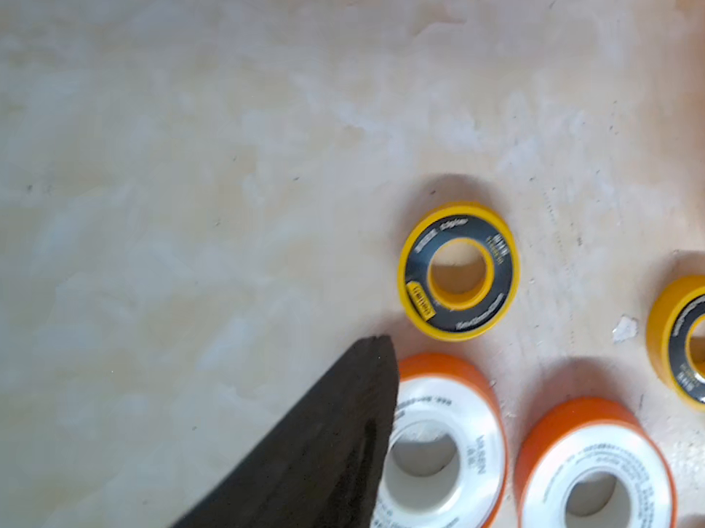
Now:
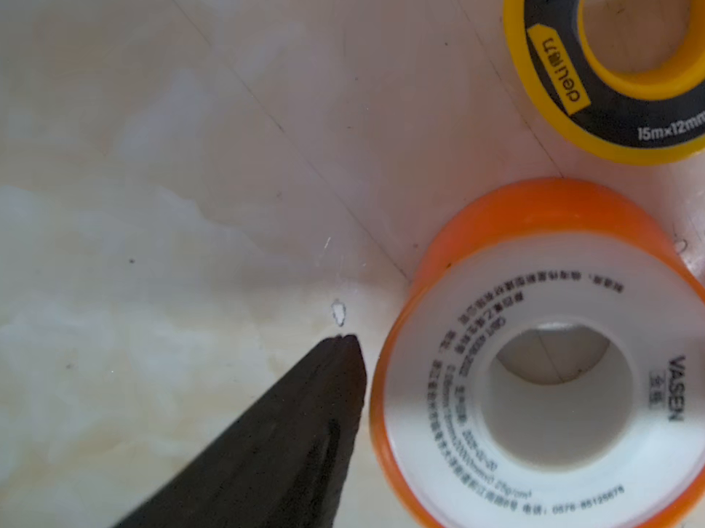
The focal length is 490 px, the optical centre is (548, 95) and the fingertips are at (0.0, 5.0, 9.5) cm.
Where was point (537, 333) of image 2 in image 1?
[418, 445]
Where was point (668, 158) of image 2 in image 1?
[471, 336]
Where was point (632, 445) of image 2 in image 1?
[461, 491]
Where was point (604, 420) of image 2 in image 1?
[447, 481]
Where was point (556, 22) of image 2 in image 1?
[419, 279]
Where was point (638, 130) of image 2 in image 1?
[457, 324]
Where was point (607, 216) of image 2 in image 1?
[444, 368]
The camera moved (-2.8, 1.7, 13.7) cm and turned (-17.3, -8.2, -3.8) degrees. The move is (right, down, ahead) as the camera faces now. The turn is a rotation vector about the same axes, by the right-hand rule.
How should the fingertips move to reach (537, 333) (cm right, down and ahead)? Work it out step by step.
Match in image 1: (418, 445)
Lens distortion: small, but non-square pixels can throw off triangulation
Depth by eye ≈ 11.5 cm
Right of the camera ≈ -0.3 cm
Down from the camera ≈ 5.3 cm
Offset = (right, down, depth) - fingertips = (-0.3, 5.3, 11.5) - (0.0, 5.0, 9.5) = (-0.3, 0.3, 2.0) cm
Between the fingers? no
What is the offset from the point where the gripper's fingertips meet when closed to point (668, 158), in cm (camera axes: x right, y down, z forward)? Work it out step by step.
Match in image 1: (471, 336)
Lens distortion: small
Without the rotation = (471, 336) rotated by (17.3, 8.2, 3.8) degrees = (536, 167)
Shift in x = 536 - 668 = -132 px
Pixels from centre = 536 - 548 = -12 px
Depth = (focal length * move right - pixels from centre * move ahead) / shift = (490 * (-2.8) - (-12) * 13.7) / (-132) = (-1372 - (-164.4)) / (-132) = -1207.6 / (-132) = 9.1 cm
Right of the camera = (x - centre x) * depth / focal length = (668 - 548) * 9.1 / 490 = 2.2 cm
Down from the camera = (y - centre y) * depth / focal length = (158 - 95) * 9.1 / 490 = 1.2 cm
Offset = (right, down, depth) - fingertips = (2.2, 1.2, 9.1) - (0.0, 5.0, 9.5) = (2.2, -3.8, -0.4) cm
Between the fingers? no
